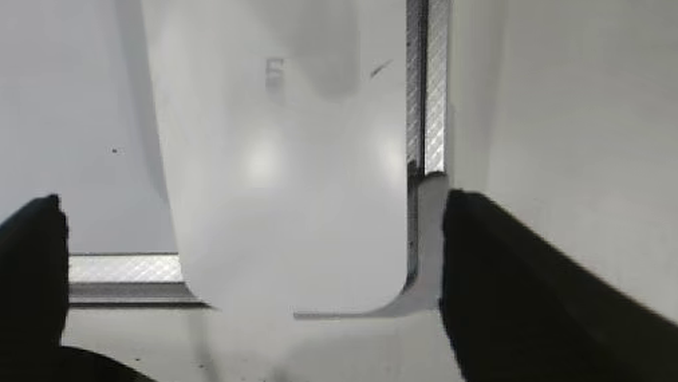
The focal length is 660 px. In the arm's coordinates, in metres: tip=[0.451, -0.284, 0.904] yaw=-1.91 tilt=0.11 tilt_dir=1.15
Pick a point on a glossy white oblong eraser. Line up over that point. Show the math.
Glossy white oblong eraser: pixel (275, 58)
Where the gripper would land: (268, 121)
Offset right in the image ≈ 0.001 m
Offset up in the image ≈ 0.016 m
Image right, in the arm's axes = (cos(yaw), sin(yaw)) = (cos(-1.91), sin(-1.91)) = (-0.333, -0.943)
Image up, in the arm's axes = (-sin(yaw), cos(yaw)) = (0.943, -0.333)
Move = offset right · image right + offset up · image up = 0.001 · (-0.333, -0.943) + 0.016 · (0.943, -0.333) = (0.015, -0.006) m
Goal = tip + move = (0.451, -0.284) + (0.015, -0.006) = (0.466, -0.290) m
Distance to move = √(0.015² + (-0.006)²) = 0.016 m
Lined up before moving (within 0.02 m)? 0.016 < 0.02, so yes
